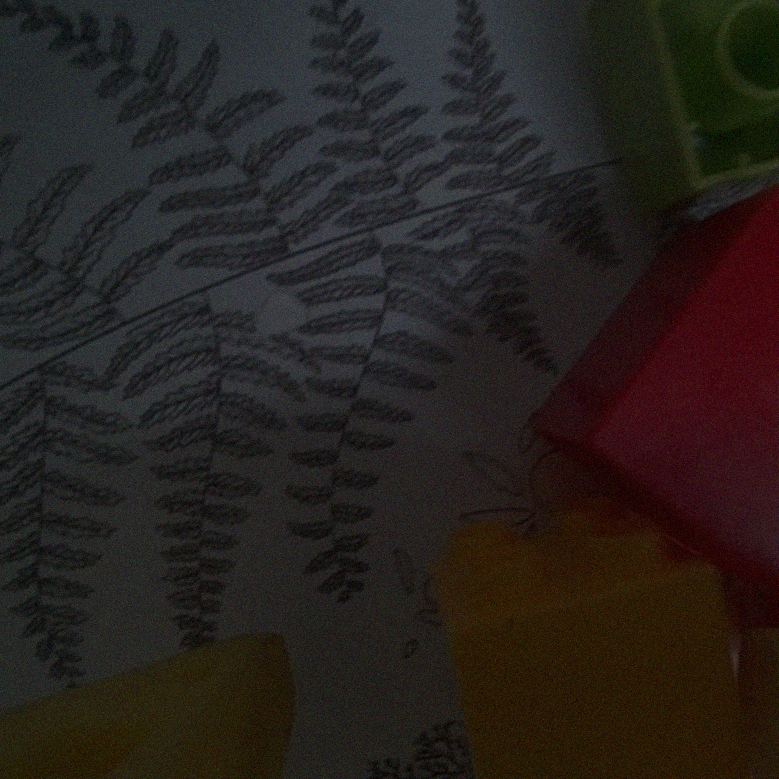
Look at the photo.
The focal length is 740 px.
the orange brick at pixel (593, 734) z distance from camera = 8 cm
